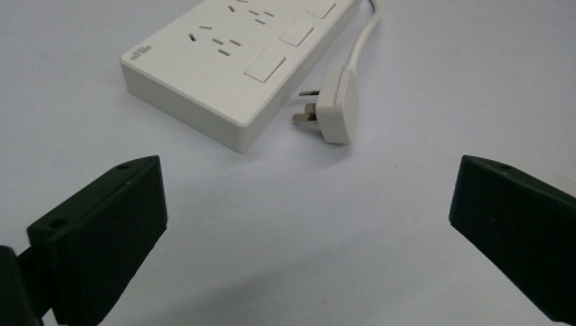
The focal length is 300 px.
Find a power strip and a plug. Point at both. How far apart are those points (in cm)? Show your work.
Power strip: pixel (219, 69), depth ≈ 17.4 cm
Plug: pixel (333, 112), depth ≈ 16.3 cm
Difference across the image ≈ 7.1 cm
Depth difference = 17.4 - 16.3 = 1.1 cm
Total distance = √(difference across the image² + depth difference²) = √(7.1² + 1.1²) = 7.2 cm
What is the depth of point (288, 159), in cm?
17.8
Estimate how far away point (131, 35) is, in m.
0.213
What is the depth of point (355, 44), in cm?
21.0
